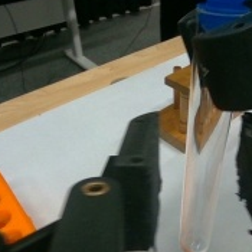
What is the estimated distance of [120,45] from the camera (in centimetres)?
217.4

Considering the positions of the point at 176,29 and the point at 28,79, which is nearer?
the point at 176,29

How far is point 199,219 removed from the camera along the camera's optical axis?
121mm

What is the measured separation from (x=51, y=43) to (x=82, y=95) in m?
1.828

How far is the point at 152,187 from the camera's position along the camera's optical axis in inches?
3.13

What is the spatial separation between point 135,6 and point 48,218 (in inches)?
102.69

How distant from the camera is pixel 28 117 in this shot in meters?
0.470

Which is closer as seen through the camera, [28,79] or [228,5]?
[228,5]

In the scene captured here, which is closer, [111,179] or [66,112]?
[111,179]

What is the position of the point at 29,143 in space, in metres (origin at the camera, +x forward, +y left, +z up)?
(0.390, 0.112, -0.021)

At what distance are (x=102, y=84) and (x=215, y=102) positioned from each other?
45.2 centimetres

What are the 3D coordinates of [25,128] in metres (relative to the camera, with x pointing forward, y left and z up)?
(0.414, 0.124, -0.004)

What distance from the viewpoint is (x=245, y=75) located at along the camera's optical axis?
7.9cm

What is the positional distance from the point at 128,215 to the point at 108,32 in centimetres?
239.8

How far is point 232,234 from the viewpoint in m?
0.265

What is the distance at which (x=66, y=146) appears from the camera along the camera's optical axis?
0.381 metres

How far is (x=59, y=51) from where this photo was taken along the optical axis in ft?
6.977
